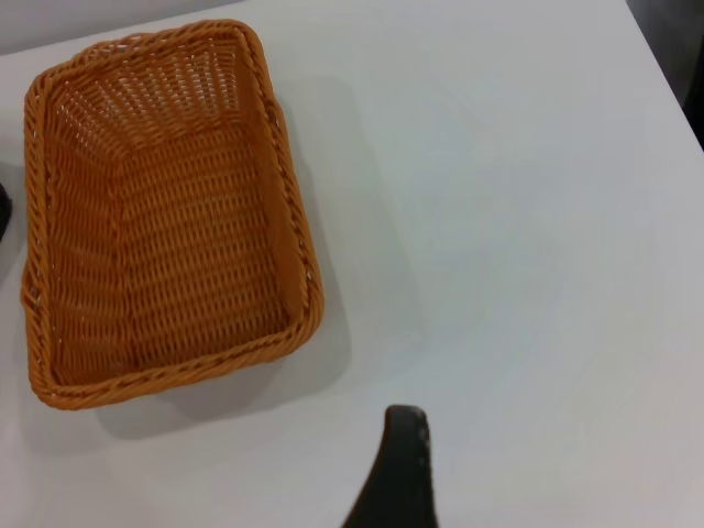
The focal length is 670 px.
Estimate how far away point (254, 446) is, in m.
0.468
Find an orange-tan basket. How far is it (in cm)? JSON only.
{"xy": [172, 274], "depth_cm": 52.6}
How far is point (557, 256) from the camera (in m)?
0.506
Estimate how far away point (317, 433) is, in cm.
46.7
